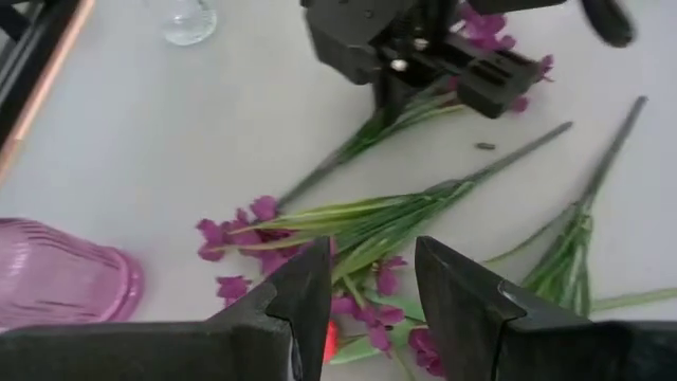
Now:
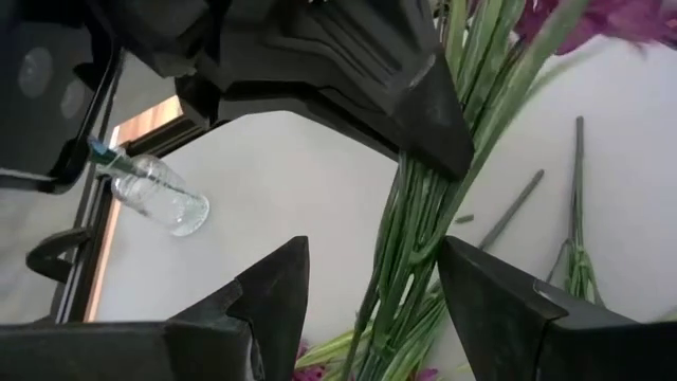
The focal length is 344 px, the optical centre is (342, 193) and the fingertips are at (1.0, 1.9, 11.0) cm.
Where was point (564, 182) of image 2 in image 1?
[597, 149]
